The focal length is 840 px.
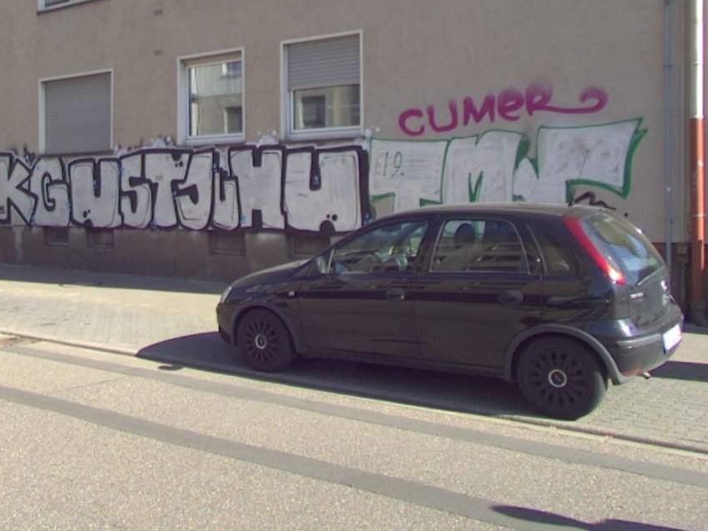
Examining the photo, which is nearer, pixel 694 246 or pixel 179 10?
pixel 694 246

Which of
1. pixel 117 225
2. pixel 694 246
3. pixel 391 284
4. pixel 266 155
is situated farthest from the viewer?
pixel 117 225

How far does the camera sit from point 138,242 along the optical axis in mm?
14177

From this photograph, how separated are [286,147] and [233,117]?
48.4 inches

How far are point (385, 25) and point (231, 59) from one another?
2.77m

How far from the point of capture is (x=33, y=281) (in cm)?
1391

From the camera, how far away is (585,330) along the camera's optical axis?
238 inches

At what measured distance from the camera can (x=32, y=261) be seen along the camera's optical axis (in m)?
15.7

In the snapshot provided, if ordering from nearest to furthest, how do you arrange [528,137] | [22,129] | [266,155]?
[528,137] < [266,155] < [22,129]

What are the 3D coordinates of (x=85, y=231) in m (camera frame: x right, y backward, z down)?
(-4.92, -14.83, -0.58)

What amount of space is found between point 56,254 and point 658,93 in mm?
10507

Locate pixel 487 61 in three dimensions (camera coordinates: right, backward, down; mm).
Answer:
(1629, -10803, -2483)

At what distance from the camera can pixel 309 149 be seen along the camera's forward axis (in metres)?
12.2

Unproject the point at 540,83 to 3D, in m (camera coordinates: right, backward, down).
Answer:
(2.17, -10.51, -2.13)

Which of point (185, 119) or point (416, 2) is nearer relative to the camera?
point (416, 2)

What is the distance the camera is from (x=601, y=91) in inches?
402

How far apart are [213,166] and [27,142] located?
4.84 m

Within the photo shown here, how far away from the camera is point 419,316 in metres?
6.52

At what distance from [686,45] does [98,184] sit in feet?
30.9

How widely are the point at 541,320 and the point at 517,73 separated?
525cm

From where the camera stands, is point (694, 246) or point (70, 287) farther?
point (70, 287)

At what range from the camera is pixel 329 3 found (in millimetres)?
11883

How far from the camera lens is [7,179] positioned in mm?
16037
